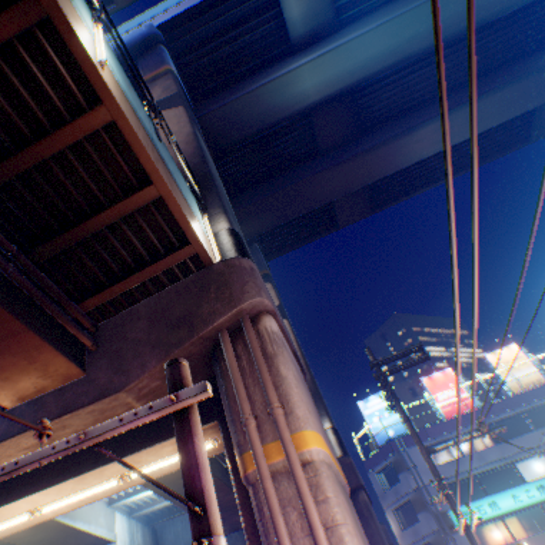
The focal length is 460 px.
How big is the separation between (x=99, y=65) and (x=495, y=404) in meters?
40.1

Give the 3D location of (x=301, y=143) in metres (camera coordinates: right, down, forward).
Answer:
(1.55, -7.77, 28.59)

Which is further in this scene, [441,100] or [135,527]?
[135,527]

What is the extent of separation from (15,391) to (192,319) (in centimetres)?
422

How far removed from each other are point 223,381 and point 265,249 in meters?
25.5

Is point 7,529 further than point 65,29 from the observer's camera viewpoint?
Yes

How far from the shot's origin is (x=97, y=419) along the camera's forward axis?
30.9 ft

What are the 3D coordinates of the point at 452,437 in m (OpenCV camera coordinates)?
(13.91, 13.05, 38.09)

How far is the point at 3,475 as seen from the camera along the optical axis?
3.32 meters

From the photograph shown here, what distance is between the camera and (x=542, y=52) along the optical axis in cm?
2935

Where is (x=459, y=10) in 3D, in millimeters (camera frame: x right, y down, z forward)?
(8994, -12854, 24564)

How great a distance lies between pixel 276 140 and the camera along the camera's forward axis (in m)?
28.0

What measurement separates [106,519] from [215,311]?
508 inches

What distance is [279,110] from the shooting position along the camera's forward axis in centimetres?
2498

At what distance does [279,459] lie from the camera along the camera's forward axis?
25.7 ft

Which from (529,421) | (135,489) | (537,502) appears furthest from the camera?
(529,421)

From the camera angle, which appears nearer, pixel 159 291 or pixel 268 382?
pixel 268 382

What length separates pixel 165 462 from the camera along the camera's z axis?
10077mm

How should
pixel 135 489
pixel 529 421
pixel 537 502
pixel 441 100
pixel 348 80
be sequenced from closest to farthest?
1. pixel 441 100
2. pixel 135 489
3. pixel 348 80
4. pixel 537 502
5. pixel 529 421

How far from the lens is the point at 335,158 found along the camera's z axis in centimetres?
2901

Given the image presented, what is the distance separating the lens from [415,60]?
27.5 m

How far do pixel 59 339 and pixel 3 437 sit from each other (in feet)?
8.21

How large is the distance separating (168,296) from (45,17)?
582cm
